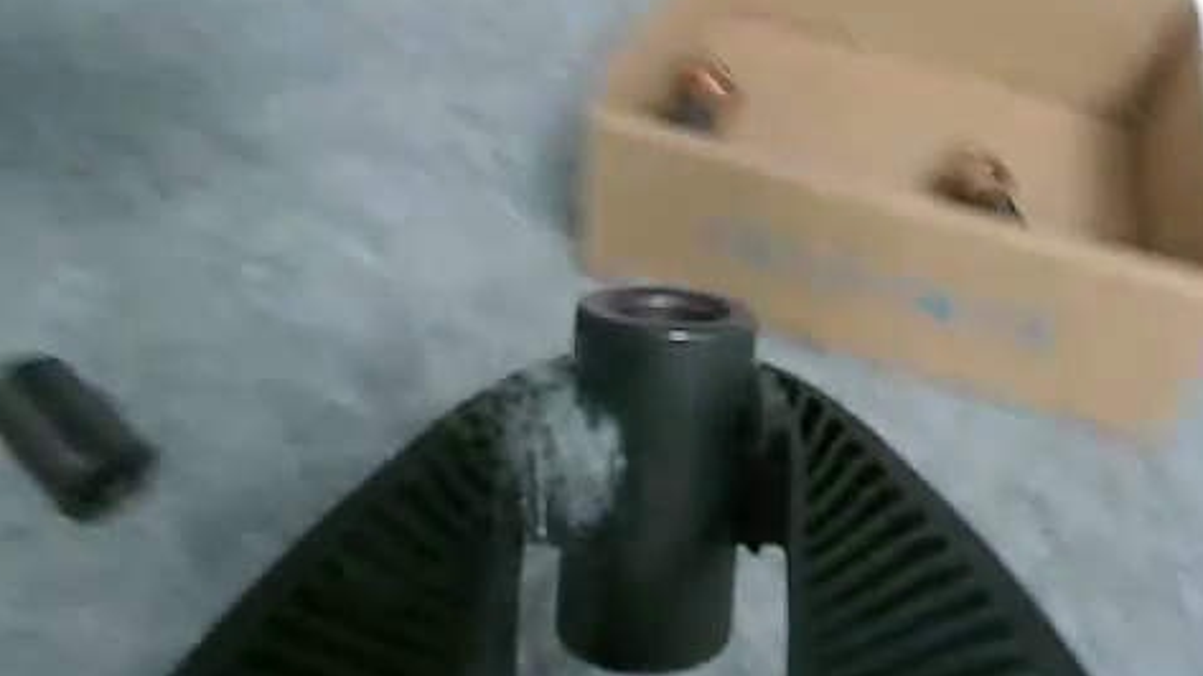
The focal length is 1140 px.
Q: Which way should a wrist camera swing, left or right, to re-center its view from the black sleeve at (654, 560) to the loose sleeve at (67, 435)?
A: left
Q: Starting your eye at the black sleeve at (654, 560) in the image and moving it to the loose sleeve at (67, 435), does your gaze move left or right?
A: left
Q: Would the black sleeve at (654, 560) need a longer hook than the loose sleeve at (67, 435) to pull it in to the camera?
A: no
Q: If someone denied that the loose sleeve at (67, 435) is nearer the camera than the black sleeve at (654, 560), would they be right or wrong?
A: right
